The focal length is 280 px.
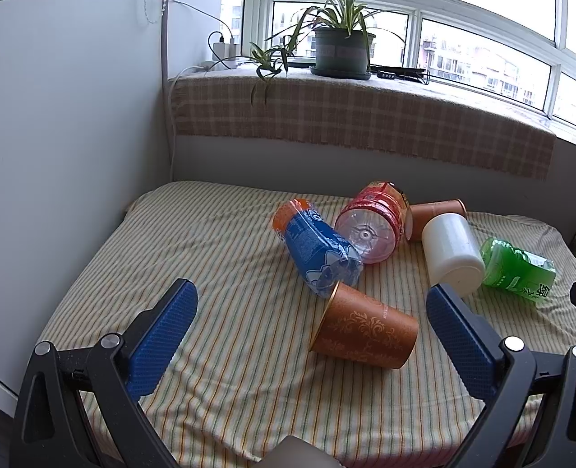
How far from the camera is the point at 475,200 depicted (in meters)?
0.539

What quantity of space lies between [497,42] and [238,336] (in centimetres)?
156.8

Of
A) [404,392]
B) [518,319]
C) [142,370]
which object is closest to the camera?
[142,370]

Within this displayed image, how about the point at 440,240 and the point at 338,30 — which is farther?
the point at 338,30

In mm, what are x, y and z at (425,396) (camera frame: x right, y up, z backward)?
(123, -156, -205)

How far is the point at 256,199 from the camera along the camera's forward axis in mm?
473

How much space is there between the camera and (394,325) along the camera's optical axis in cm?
21.3

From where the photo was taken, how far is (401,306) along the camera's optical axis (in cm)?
29.6

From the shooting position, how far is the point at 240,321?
281 millimetres

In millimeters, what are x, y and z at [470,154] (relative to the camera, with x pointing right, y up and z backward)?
(390, 164, -486)

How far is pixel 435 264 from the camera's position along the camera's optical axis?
293mm

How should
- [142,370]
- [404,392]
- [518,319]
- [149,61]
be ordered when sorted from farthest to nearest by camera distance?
[149,61] → [518,319] → [404,392] → [142,370]

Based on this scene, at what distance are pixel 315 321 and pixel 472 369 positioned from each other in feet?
0.735

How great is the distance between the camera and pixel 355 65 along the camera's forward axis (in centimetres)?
52.2

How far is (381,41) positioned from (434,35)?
26.1 cm

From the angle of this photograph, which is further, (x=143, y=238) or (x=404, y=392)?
(x=143, y=238)

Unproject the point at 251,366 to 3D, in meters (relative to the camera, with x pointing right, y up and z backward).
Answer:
(-0.036, -0.126, -0.240)

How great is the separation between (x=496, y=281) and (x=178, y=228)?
1.495 ft

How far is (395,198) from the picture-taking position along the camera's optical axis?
1.132 feet

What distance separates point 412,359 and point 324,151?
431mm

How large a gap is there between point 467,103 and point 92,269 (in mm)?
754

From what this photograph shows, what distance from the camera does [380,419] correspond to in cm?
19.2
